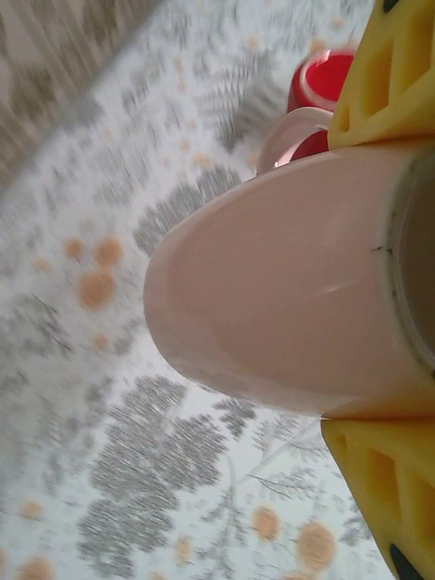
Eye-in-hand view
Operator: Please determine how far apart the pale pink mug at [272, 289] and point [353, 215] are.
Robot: The distance separating the pale pink mug at [272, 289] and point [353, 215] is roughly 2.2 centimeters.
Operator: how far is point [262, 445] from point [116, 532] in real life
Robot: The straight-line distance between point [116, 532] and point [262, 445] is 13.5 centimeters.
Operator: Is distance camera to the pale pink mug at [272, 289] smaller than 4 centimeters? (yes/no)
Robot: no
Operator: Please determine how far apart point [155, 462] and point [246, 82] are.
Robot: From point [155, 462] to point [246, 82] it is 41.9 centimeters.
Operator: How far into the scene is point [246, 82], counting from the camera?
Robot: Point [246, 82] is at a depth of 41.8 centimeters.
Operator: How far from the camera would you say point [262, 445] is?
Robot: As far as I can tell, point [262, 445] is 29.0 centimeters from the camera.
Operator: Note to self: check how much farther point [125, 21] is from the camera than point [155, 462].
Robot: The range offset of point [125, 21] beyond point [155, 462] is 19.5 centimeters.
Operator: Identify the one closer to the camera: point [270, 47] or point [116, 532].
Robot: Depth-wise, of point [270, 47] and point [116, 532], the nearer is point [116, 532].
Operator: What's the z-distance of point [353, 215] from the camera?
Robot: Seen from the camera, point [353, 215] lies at a depth of 6.7 centimeters.
